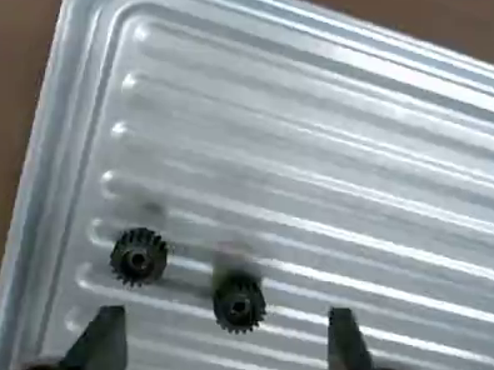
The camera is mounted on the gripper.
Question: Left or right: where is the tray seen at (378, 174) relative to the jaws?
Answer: From what I can see, right.

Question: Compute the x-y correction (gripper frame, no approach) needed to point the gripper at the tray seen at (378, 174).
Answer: The gripper should go 6 cm right and 4 cm up.

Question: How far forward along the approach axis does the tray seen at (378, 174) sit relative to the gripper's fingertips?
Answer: 5 cm from the fingertips.

